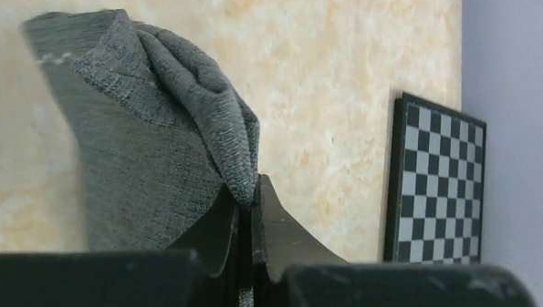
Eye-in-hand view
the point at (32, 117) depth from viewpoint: 30.8 centimeters.
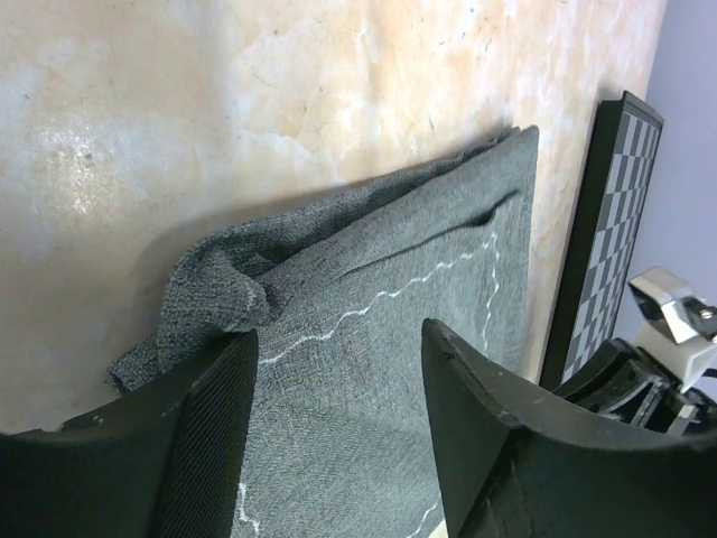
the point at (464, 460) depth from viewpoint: 9.8 centimeters.
